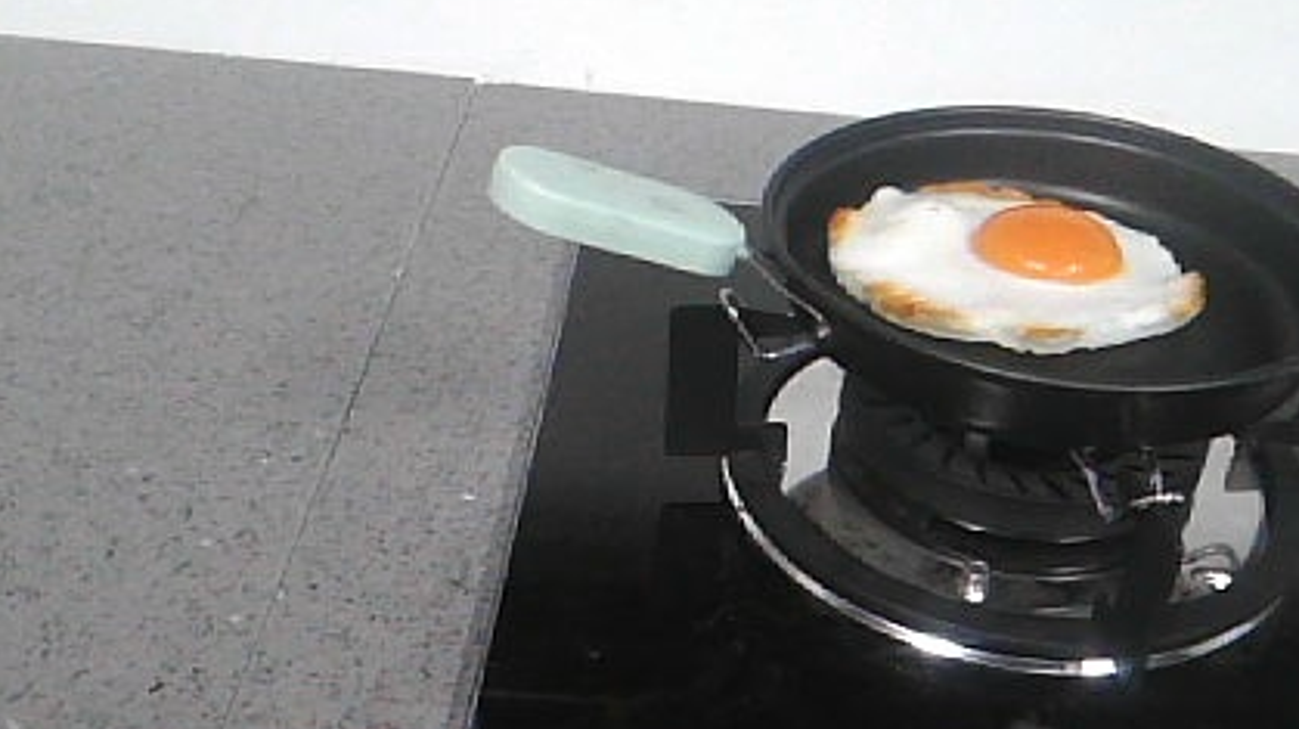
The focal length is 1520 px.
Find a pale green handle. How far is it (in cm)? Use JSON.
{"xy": [575, 200], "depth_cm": 35.1}
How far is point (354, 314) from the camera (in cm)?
51.9
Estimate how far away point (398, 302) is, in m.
0.526
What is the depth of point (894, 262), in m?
0.425
